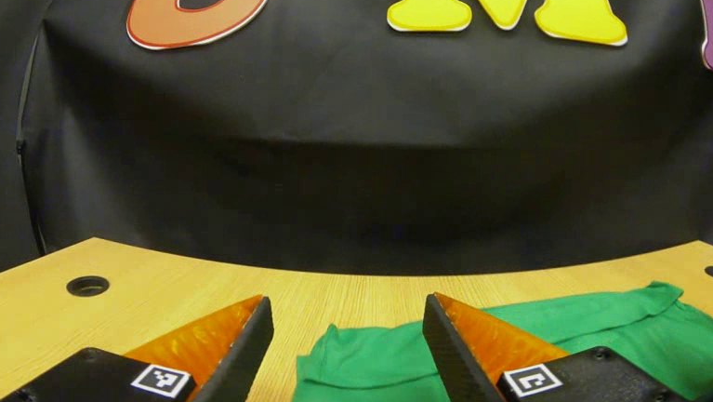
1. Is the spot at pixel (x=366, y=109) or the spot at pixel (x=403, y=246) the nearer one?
spot at pixel (x=366, y=109)
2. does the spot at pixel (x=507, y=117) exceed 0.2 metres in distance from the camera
yes
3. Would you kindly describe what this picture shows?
A gripper with two orange and black fingers faces a light wooden table with a green cloth on it, in front of a black backdrop with colourful cut-out shapes along the top.
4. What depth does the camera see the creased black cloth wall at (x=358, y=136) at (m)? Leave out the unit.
0.300
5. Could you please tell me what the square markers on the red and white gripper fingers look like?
The fingers are orange and black; the markers are black and white.
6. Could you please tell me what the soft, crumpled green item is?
A piece of cloth
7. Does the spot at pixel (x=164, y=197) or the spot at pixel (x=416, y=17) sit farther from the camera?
spot at pixel (x=164, y=197)
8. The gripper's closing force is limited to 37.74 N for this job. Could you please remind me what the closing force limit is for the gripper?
The gripper's closing force is limited to 37.74 N.
